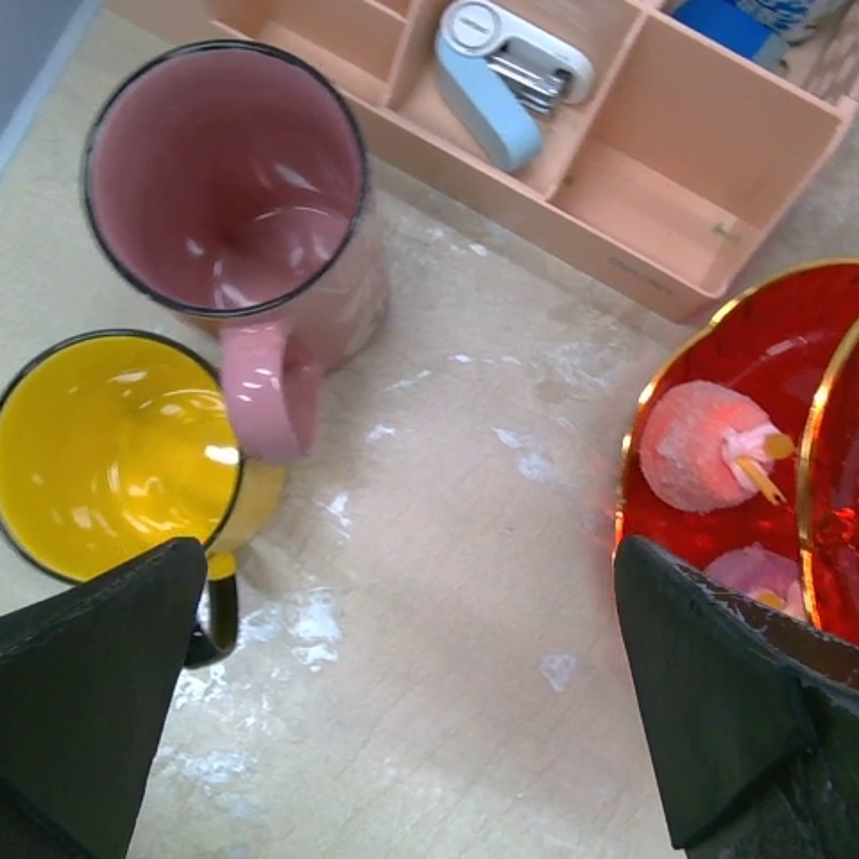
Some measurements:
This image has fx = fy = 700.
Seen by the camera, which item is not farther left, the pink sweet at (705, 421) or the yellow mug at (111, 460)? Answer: the pink sweet
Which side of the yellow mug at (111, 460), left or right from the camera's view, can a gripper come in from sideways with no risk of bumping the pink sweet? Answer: left
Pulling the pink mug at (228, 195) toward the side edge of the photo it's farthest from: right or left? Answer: right
